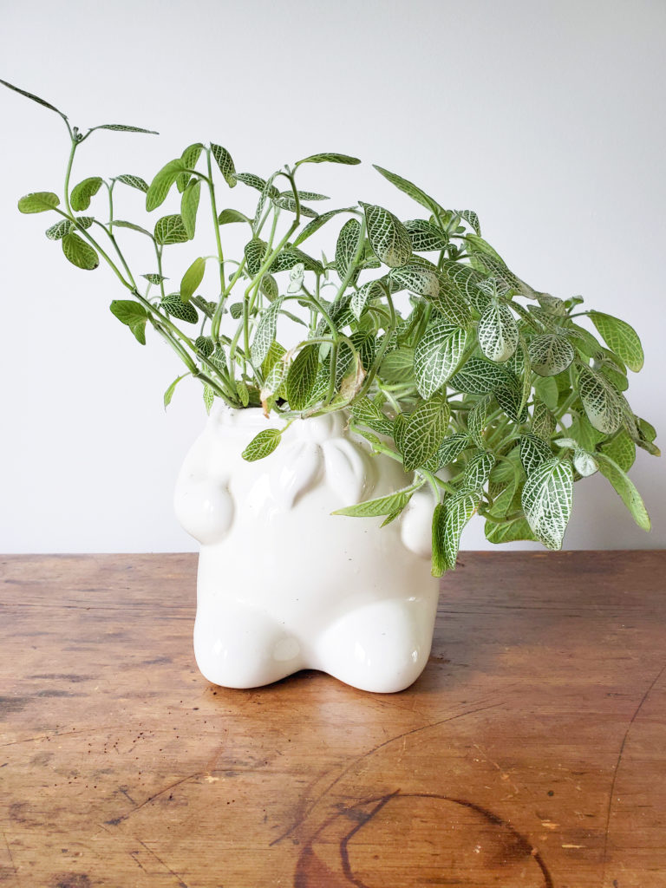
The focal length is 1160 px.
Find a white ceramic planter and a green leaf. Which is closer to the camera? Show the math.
White ceramic planter: at (303, 558), depth ≈ 66.9 cm
Green leaf: at (549, 501), depth ≈ 59.1 cm
Comparison: 59.1 < 66.9
Closer: green leaf
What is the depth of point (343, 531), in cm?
66.7
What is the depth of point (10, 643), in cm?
76.3
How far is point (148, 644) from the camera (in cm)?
75.9
